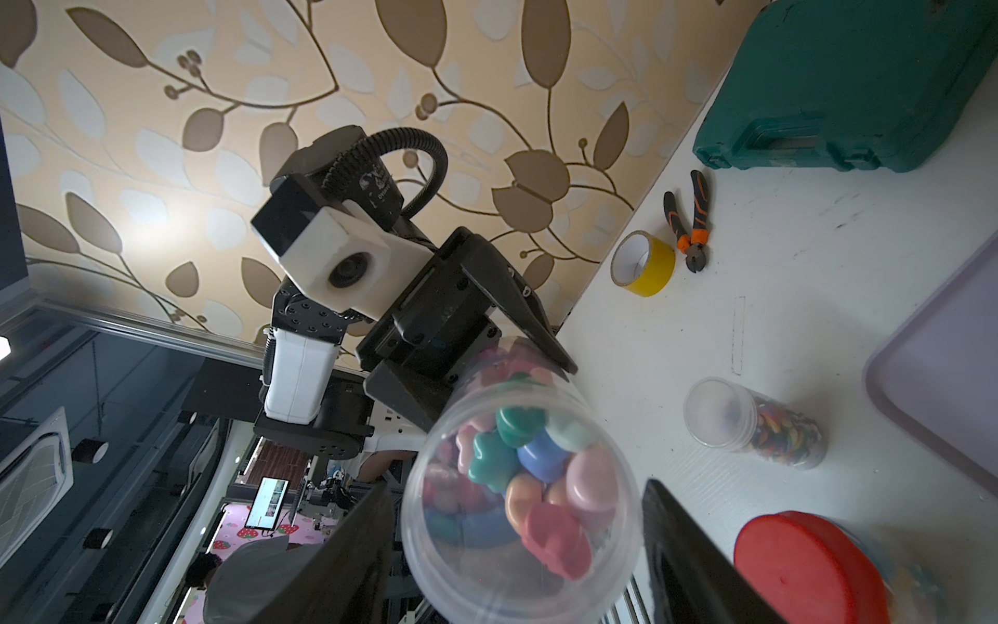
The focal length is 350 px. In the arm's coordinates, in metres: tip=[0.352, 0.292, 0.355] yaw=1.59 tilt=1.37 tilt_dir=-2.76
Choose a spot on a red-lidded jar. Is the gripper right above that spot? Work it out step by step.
Red-lidded jar: pixel (829, 573)
Going straight down, the gripper lands at: (528, 507)
Offset right in the image ≈ -0.025 m (measured in the arm's xy plane; from this camera angle, the point appears right of the landing spot)
Offset up in the image ≈ -0.003 m
Image right, in the arm's axes = (cos(yaw), sin(yaw)) = (cos(1.59), sin(1.59)) = (-0.019, 1.000)
Image up, in the arm's axes = (-sin(yaw), cos(yaw)) = (-1.000, -0.019)
Move = offset right * image right + offset up * image up = -0.025 * (-0.019, 1.000) + (-0.003) * (-1.000, -0.019) = (0.003, -0.025) m
Target = tip + move = (0.352, 0.292) + (0.003, -0.025) = (0.355, 0.267) m
Length of the move = sqrt(0.003^2 + (-0.025)^2) = 0.025 m
Lined up (within 0.02 m)? 0.025 >= 0.02, so no
